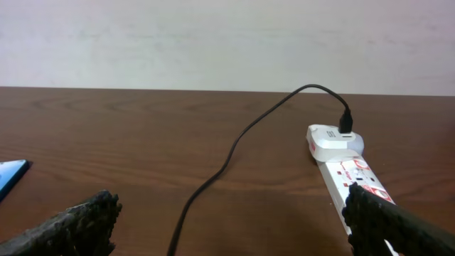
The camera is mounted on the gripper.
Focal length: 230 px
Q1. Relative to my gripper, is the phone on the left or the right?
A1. left

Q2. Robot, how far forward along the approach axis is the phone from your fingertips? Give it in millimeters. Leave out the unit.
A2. 222

